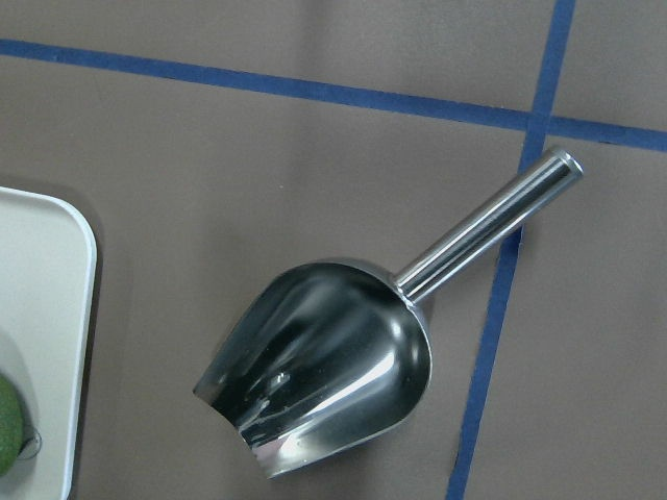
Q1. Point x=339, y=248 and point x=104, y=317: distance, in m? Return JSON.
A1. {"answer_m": 0.159}

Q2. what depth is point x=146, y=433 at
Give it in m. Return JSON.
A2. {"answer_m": 0.313}

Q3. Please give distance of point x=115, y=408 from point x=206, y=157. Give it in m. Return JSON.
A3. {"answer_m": 0.175}

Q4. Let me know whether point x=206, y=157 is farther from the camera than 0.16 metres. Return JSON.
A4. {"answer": true}

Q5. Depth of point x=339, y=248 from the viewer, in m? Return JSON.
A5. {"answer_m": 0.280}

